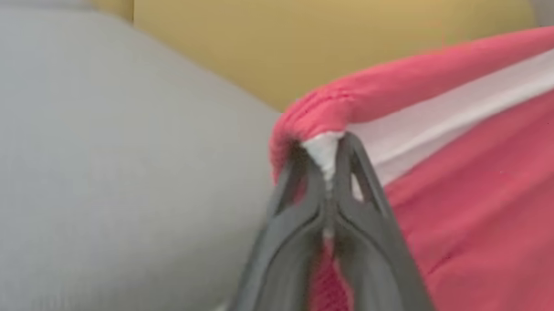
Query: How much is the distance from the grey sofa seat at (x=41, y=129) to point (x=22, y=69) in cm? Reply in plain English.
Result: Measured point to point, the grey sofa seat at (x=41, y=129) and point (x=22, y=69) are 25.5 cm apart.
Query: Point (x=153, y=207) is how far from the camera in cm? Reply in plain English.
Result: From the look of it, point (x=153, y=207) is 55.2 cm from the camera.
Query: What depth would a depth sensor at the camera report for the grey sofa seat at (x=41, y=129) in cm? Reply in plain English.
Result: The camera's distance to the grey sofa seat at (x=41, y=129) comes out to 65.8 cm.
Query: Point (x=168, y=11) further away than point (x=239, y=106)? (yes/no)
Result: yes
Query: Using depth, how far is point (x=226, y=143) from point (x=239, y=106) in cm? Reply in plain English.
Result: Straight-line distance, point (x=226, y=143) to point (x=239, y=106): 18.3 cm.
